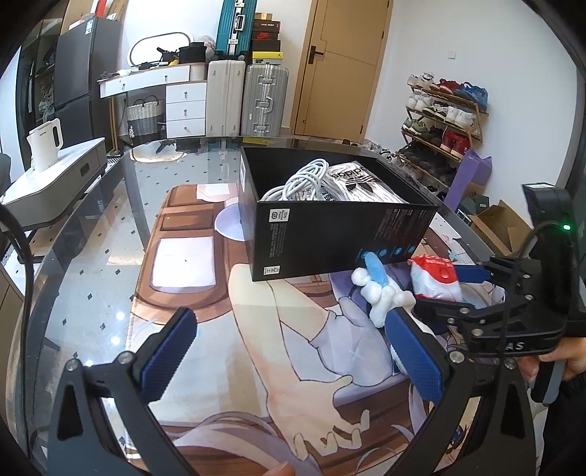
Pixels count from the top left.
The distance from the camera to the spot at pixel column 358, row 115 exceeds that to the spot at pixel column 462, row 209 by 1141 mm.
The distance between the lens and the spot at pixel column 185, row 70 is 1212 mm.
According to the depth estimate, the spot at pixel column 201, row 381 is 112 mm from the camera.
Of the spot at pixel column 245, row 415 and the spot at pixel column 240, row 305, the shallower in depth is the spot at pixel column 245, row 415.
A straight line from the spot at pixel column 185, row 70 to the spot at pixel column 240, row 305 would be 1908 mm long.
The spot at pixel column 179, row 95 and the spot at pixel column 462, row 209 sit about 2215 mm from each other.
